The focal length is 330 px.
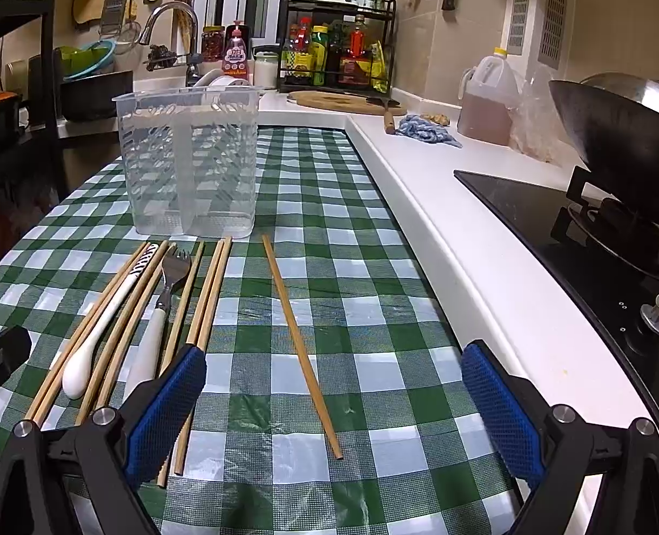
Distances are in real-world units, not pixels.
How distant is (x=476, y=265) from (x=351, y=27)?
3.753ft

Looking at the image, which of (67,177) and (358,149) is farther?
(67,177)

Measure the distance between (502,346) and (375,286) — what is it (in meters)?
0.138

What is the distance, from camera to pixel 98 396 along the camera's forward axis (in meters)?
0.165

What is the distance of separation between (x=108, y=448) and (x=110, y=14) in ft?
5.267

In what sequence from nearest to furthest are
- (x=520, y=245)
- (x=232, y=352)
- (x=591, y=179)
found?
1. (x=232, y=352)
2. (x=520, y=245)
3. (x=591, y=179)

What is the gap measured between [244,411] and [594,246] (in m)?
0.380

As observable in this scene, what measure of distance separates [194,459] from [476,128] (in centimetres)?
83.1

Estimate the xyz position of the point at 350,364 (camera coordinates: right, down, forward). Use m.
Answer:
(0.015, 0.067, 0.222)

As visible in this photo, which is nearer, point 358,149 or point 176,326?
point 176,326

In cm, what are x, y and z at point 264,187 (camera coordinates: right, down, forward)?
(-9.0, -11.1, 44.6)

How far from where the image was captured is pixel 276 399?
0.193 m

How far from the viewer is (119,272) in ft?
0.872

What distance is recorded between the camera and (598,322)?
0.183 metres

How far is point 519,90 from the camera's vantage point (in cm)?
63.9

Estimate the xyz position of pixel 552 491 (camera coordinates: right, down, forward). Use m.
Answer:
(0.045, 0.046, 0.044)

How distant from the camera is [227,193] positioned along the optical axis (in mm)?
313

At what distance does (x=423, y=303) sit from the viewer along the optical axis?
279mm

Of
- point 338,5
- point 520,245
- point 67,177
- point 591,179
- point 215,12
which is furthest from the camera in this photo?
point 215,12

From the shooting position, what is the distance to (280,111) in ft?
2.346

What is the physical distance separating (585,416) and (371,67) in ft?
3.902

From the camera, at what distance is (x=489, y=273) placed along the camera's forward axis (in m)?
0.231

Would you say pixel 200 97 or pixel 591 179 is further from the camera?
pixel 591 179
